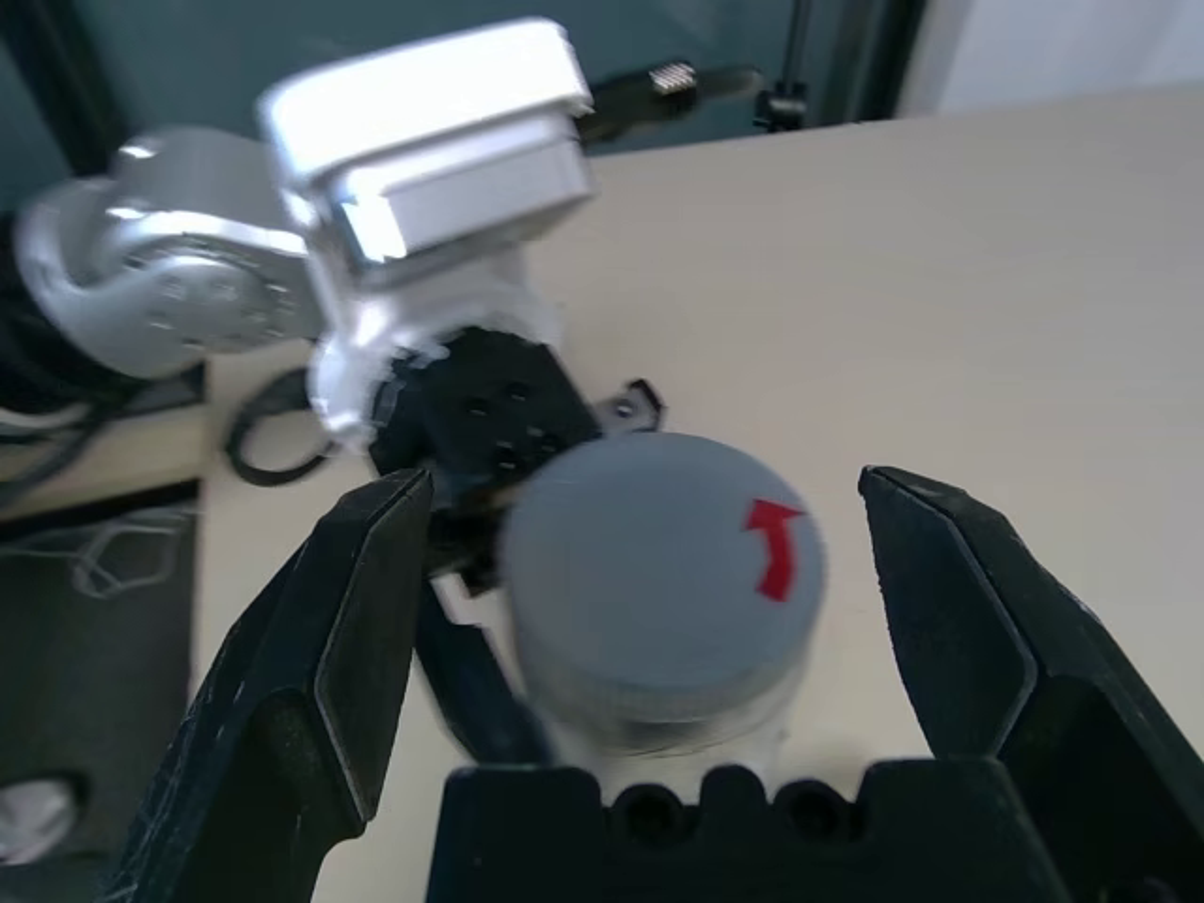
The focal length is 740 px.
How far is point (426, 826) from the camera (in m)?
0.283
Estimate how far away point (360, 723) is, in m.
0.088
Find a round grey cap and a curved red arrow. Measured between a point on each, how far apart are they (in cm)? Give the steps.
Round grey cap: at (663, 559), depth ~ 11.0 cm
Curved red arrow: at (766, 516), depth ~ 11.5 cm
Gap in the image plane ~ 1.8 cm
Depth gap = 11.5 - 11.0 = 0.5 cm
Straight-line distance = sqrt(gap in the image plane**2 + depth gap**2) = sqrt(1.8**2 + 0.5**2) = 1.9 cm
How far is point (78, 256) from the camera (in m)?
0.234
